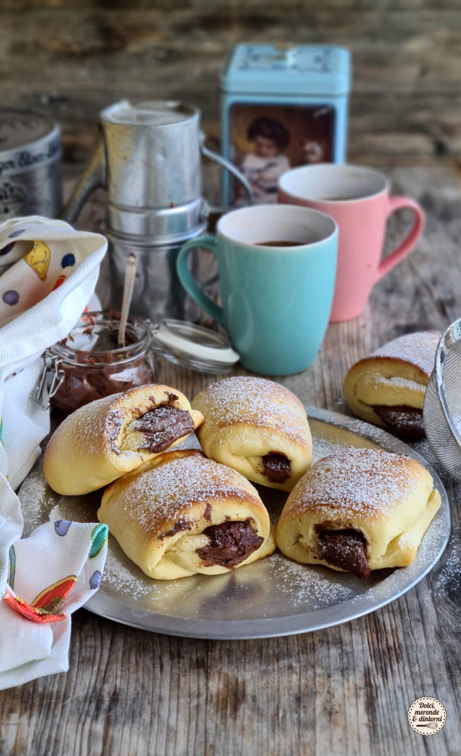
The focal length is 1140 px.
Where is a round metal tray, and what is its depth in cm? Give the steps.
Location: (258, 582)
Edge pixels: (25, 534), (445, 546)
Apparent size = sqrt((445 - 25)^2 + (546 - 534)^2) = 420 px
True size ≈ 25.6 cm
Depth = focal length * true size / apparent size = 1140 * 25.6 / 420 = 69.5 cm
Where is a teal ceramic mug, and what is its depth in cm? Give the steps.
Location: (270, 283)
Edge pixels: (264, 205), (278, 374)
Apparent size = sqrt((278 - 264)^2 + (374 - 205)^2) = 170 px
True size ≈ 13.2 cm
Depth = focal length * true size / apparent size = 1140 * 13.2 / 170 = 88.5 cm
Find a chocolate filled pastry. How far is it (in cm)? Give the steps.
Location: (187, 516)
Edge pixels: (102, 503), (270, 530)
Apparent size = sqrt((270 - 102)^2 + (530 - 503)^2) = 170 px
True size ≈ 10.4 cm
Depth = focal length * true size / apparent size = 1140 * 10.4 / 170 = 69.7 cm
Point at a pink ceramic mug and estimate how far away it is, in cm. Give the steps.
Location: (353, 224)
Edge pixels: (328, 163), (375, 283)
Apparent size = sqrt((375 - 328)^2 + (283 - 163)^2) = 129 px
True size ≈ 10.9 cm
Depth = focal length * true size / apparent size = 1140 * 10.9 / 129 = 96.3 cm
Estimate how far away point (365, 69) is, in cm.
139.1
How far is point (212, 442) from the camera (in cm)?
75.0
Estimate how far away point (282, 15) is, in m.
1.351
